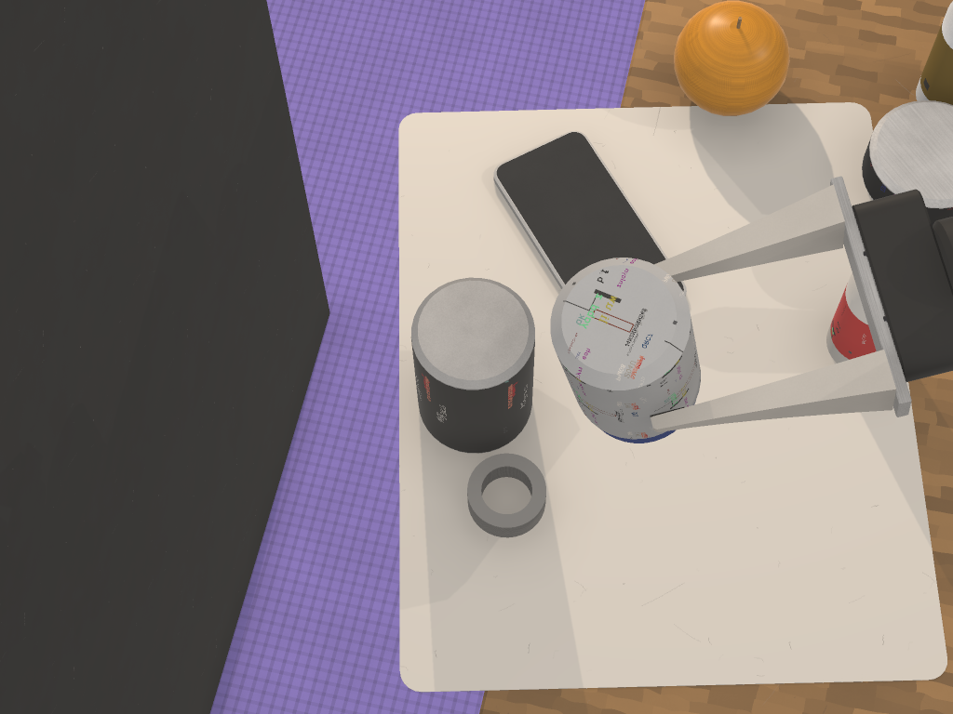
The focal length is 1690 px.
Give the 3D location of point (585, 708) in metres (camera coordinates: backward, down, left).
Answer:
(-1.016, 0.212, -0.066)

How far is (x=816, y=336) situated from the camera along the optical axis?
1.118 m

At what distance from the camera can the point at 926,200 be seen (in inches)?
44.18

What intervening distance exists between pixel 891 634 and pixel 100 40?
629 mm

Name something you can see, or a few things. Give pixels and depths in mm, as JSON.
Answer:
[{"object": "can", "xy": [474, 363], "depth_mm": 992}]

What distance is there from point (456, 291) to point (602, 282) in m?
0.246

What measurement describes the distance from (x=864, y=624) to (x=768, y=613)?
5.9 cm

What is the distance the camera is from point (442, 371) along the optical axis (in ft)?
3.248

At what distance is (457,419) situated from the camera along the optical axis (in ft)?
3.394

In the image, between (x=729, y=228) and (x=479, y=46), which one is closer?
(x=729, y=228)

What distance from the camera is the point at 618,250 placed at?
44.80 inches

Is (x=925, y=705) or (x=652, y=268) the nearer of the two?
(x=652, y=268)

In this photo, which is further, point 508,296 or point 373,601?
point 373,601

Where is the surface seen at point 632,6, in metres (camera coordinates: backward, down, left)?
(-2.215, -0.460, -0.205)

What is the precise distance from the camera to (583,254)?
1137 mm

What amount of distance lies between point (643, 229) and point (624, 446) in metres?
0.157

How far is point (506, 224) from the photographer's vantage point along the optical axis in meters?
1.157

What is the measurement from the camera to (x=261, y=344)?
1.718m
